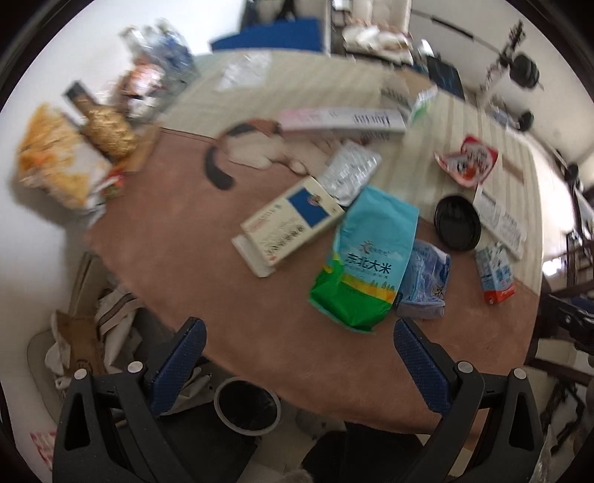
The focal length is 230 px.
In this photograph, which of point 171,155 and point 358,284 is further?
point 171,155

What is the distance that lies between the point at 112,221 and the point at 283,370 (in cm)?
43.0

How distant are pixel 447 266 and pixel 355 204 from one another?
150mm

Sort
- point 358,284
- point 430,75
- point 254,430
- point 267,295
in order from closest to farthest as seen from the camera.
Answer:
1. point 358,284
2. point 267,295
3. point 254,430
4. point 430,75

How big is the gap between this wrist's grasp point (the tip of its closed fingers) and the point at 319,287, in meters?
0.11

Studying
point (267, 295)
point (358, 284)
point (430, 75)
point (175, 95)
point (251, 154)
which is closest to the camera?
point (358, 284)

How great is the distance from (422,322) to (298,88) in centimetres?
48.8

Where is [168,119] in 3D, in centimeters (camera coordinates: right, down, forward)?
(-31.6, -31.3, 41.9)

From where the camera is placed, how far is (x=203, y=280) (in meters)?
0.29

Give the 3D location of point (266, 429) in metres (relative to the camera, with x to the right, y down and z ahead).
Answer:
(-0.119, 0.663, 0.631)

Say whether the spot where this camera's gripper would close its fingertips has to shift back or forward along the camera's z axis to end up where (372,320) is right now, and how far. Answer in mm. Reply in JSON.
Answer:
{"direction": "forward", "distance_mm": 95}

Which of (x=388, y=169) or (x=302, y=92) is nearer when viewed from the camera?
(x=388, y=169)

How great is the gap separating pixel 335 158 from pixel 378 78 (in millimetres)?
298

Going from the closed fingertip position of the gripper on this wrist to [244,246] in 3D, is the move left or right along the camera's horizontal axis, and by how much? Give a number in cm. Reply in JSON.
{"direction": "left", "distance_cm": 7.2}

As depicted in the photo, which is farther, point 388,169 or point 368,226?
point 388,169

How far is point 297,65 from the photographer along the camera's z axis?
1.416ft

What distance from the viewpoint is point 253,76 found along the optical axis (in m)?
0.43

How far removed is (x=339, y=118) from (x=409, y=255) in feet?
0.77

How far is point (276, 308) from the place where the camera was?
0.901 ft

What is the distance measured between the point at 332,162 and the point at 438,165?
18.7 centimetres

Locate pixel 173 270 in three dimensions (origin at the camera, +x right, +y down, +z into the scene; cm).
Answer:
(-18.8, 3.3, 30.2)

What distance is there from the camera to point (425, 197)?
11.83 inches

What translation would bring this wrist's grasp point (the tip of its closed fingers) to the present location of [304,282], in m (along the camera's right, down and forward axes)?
(0.007, 0.008, 0.151)

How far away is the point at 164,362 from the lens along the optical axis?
0.07 m

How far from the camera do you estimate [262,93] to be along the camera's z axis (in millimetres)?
404

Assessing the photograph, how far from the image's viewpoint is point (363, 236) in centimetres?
25.3

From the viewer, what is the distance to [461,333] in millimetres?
239
